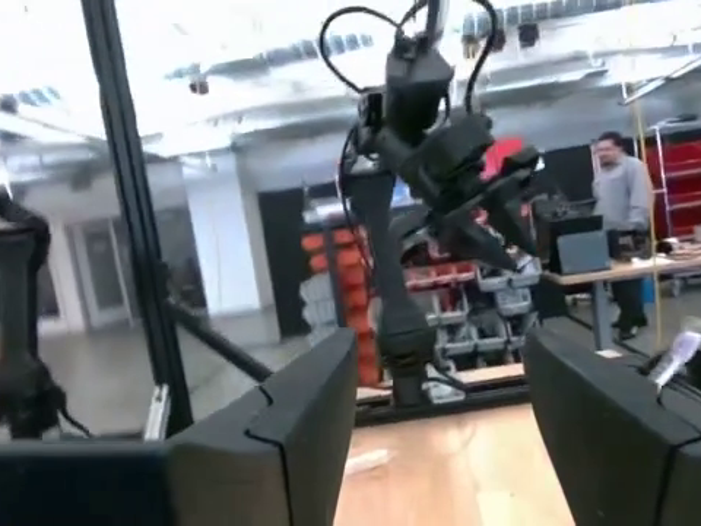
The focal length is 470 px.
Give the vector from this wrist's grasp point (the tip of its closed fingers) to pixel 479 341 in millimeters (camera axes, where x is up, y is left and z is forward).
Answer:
(-366, -618, 2170)

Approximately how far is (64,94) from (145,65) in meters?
0.68

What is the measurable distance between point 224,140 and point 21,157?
162.9 centimetres

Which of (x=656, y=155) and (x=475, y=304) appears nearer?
(x=475, y=304)

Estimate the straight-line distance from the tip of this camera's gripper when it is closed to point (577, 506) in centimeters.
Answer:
4.2

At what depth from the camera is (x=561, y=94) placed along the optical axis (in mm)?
4279

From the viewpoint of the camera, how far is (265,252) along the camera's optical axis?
14.536 ft

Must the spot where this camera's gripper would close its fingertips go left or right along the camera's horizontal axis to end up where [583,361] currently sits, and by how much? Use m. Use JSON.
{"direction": "right", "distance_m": 0.021}

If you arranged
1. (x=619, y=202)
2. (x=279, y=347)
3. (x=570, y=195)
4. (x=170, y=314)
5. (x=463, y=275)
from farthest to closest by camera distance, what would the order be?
1. (x=279, y=347)
2. (x=570, y=195)
3. (x=619, y=202)
4. (x=463, y=275)
5. (x=170, y=314)

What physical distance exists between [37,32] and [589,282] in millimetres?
4319

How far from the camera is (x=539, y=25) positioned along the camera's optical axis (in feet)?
13.13

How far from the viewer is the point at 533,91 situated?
4.32 metres

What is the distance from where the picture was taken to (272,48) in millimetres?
4120

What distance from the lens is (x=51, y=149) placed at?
418.3cm

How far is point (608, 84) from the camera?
4.21 meters

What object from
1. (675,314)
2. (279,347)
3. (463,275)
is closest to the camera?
(463,275)

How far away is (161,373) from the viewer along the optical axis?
738 millimetres

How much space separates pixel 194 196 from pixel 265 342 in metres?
1.51

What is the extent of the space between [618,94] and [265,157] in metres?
3.36

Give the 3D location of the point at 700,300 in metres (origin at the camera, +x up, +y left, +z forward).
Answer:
(-0.311, -2.922, 3.662)

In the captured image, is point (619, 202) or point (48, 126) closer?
point (619, 202)

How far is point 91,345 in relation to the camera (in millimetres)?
3999

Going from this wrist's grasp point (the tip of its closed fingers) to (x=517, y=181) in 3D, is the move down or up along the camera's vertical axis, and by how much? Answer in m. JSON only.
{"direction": "up", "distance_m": 0.098}

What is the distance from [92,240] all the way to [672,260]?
166.67 inches

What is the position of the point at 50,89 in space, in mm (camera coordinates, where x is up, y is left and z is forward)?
(1411, 2433, 4075)

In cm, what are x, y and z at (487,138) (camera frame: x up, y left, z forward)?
(11.2, -12.2, 41.3)
